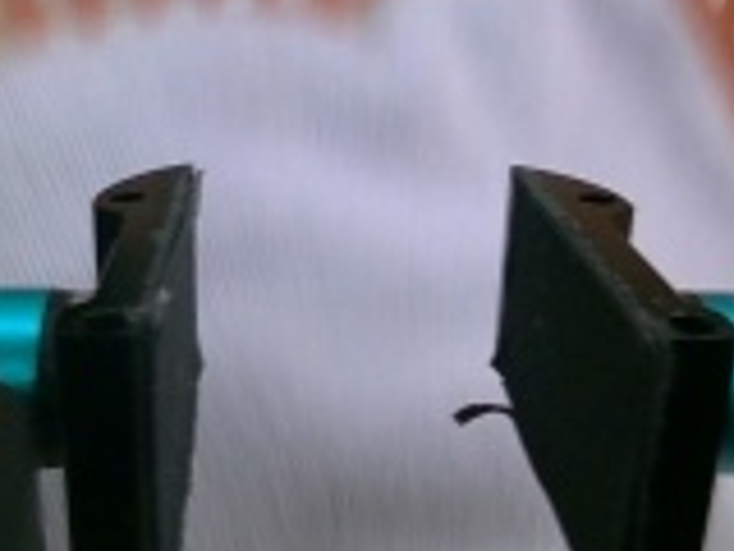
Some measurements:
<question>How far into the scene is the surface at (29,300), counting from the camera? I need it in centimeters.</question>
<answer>7.8 centimeters</answer>
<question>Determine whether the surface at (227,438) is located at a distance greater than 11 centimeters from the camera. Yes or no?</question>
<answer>Yes</answer>
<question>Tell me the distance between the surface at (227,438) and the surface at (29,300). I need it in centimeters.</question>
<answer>15.3 centimeters</answer>
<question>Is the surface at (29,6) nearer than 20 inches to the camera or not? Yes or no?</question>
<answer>Yes</answer>
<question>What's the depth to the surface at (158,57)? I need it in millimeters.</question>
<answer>262 millimeters</answer>
